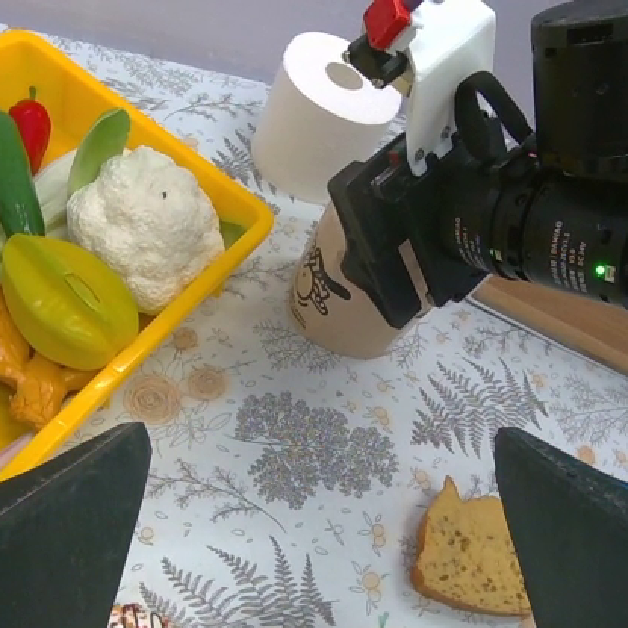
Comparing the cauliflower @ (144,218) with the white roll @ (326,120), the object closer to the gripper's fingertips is the cauliflower.
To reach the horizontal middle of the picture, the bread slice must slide left.
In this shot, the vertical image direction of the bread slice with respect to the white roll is down.
